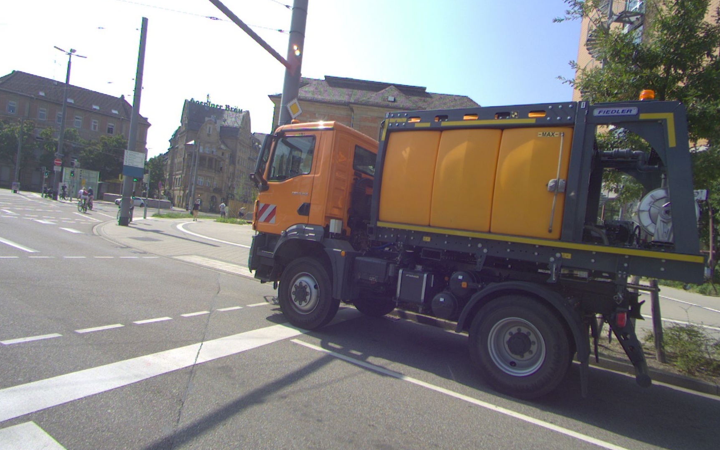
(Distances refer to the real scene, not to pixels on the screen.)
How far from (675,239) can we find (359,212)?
3.88 meters

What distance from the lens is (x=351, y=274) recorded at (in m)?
5.63

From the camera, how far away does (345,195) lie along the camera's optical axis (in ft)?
20.4

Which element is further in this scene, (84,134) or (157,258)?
(84,134)

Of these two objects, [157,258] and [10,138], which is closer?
[157,258]

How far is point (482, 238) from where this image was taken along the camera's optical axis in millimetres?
4580

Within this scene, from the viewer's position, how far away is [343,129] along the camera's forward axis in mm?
6160

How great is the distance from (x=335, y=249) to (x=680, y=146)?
3981mm

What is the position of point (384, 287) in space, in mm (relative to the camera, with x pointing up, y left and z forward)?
(-805, -339, 5476)

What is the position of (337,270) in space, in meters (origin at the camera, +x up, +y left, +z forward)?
(-0.72, 0.36, 6.68)

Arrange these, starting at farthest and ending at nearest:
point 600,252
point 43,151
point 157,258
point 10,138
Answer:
point 43,151
point 10,138
point 157,258
point 600,252

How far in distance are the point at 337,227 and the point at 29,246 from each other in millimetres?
10004

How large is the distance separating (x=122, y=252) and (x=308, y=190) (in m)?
9.29

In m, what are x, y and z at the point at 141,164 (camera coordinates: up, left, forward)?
(3.05, 11.50, 21.86)

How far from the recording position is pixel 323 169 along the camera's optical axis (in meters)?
6.03

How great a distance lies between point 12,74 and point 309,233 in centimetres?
9344

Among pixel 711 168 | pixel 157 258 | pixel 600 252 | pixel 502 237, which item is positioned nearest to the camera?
pixel 600 252

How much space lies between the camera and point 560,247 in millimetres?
4141

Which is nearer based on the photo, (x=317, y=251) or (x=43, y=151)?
(x=317, y=251)

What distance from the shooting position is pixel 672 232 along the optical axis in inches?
157

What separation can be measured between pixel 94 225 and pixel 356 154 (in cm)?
1898

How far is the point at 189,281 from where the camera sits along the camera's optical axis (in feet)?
29.3

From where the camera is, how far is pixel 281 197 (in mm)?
6416
